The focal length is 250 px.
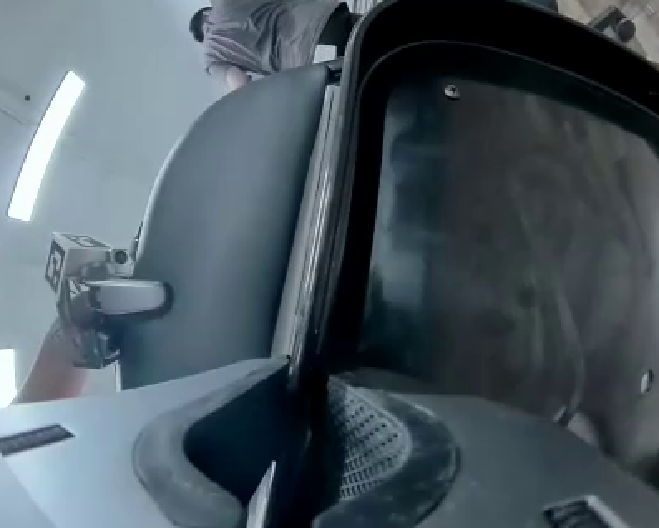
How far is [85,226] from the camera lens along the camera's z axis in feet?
7.148

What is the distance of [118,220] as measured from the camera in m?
2.693

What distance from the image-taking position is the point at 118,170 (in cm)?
244.7

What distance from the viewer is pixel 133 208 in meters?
2.924

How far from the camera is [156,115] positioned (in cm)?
272.3

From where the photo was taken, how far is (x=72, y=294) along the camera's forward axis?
18.6 centimetres

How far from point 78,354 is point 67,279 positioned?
0.094 metres

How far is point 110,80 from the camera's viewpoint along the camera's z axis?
1781 millimetres

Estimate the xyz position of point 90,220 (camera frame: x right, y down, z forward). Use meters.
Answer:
(-2.897, -0.467, 2.230)

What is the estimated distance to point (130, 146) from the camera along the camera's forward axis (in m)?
2.500

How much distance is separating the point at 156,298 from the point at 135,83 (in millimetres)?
3770

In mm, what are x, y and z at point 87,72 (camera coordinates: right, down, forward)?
(-2547, -1996, 1463)

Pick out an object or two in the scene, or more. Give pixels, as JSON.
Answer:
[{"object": "backrest", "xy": [231, 210]}]
